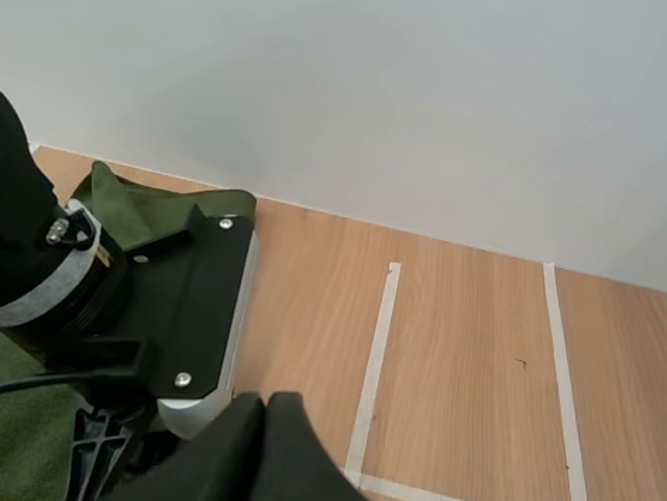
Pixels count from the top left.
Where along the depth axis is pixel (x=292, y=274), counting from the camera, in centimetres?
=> Depth: 53.4 cm.
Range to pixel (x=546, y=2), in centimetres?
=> Around 44.3 cm.
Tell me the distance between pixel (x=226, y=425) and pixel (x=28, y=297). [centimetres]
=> That's roughly 17.0 cm.
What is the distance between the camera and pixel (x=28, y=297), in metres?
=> Pixel (x=28, y=297) sits about 0.224 m away.
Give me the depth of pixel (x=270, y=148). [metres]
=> Its depth is about 0.586 m.
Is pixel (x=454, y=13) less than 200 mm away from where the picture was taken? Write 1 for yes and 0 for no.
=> 0
